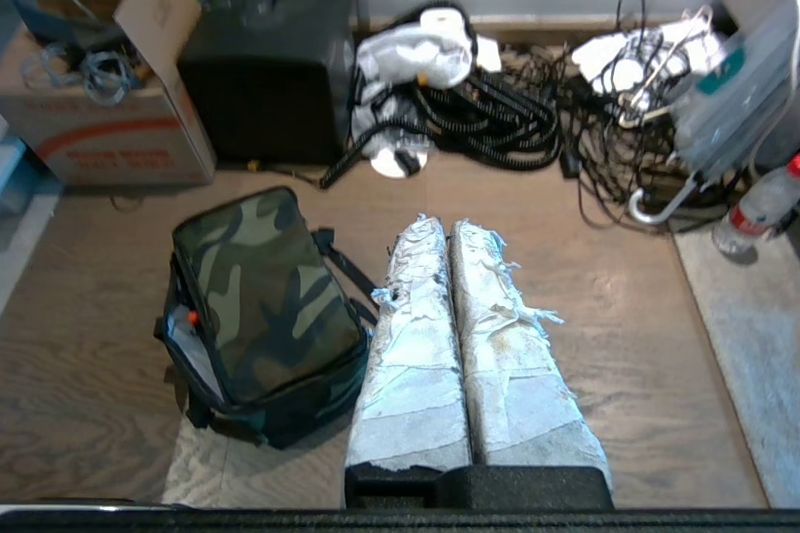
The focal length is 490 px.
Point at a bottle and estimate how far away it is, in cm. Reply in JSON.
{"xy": [774, 194], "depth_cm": 74.3}
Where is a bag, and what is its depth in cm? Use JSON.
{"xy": [264, 336], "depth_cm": 62.1}
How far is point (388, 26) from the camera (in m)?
1.113
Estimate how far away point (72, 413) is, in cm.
73.0
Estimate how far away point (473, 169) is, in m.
0.977
